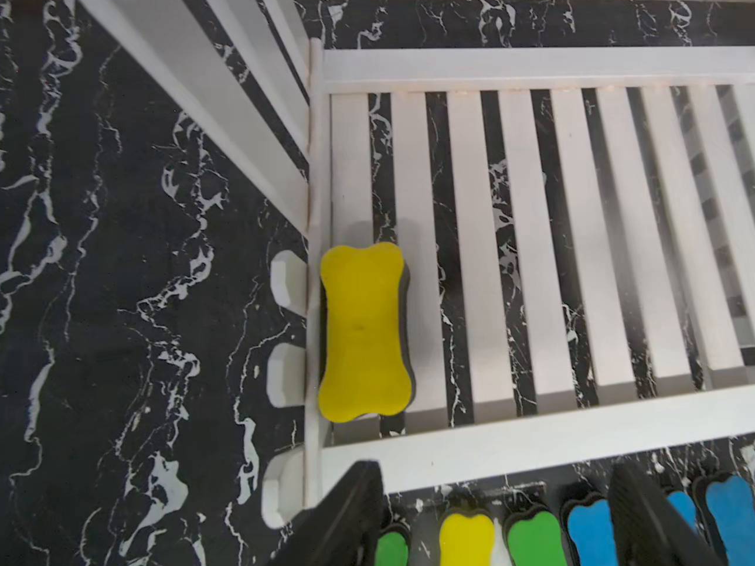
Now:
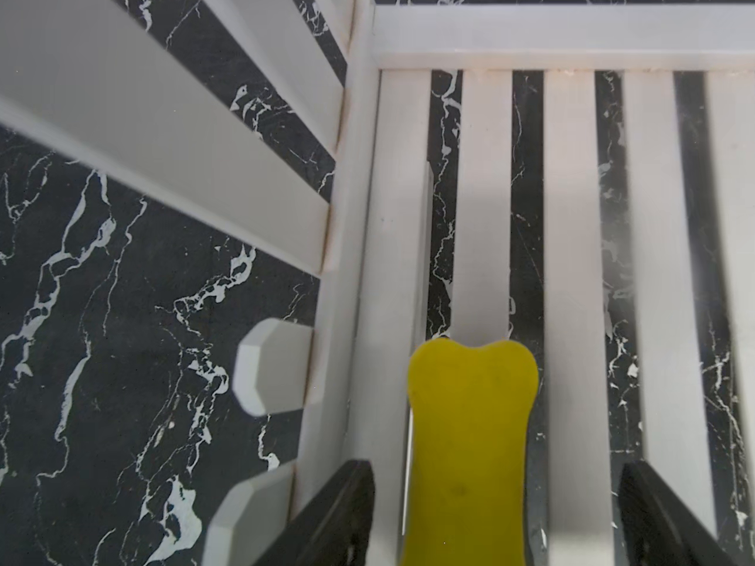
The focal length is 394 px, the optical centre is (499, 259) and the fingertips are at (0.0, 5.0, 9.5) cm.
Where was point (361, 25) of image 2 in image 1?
[316, 64]
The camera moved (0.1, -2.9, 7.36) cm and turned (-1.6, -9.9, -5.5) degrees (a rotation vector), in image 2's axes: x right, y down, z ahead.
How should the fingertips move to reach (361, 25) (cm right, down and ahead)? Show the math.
In image 1: (316, 64)
Lens distortion: small
Without the rotation = (316, 64) rotated by (1.6, 9.9, 5.5) degrees = (410, 49)
Disparity in x = 410 - 361 = 49 px
Pixels from centre = 410 - 499 = -89 px
Depth = (focal length * move right - pixels from centre * move ahead) / disparity = (394 * 0.1 - (-89) * 7.36) / 49 = (39.4 - (-655.04)) / 49 = 694.44 / 49 = 14.2 cm
Right of the camera ≈ -4.9 cm
Down from the camera ≈ -7.9 cm
Offset = (right, down, depth) - fingertips = (-4.9, -7.9, 14.2) - (0.0, 5.0, 9.5) = (-4.9, -12.9, 4.7) cm
Between the fingers? no
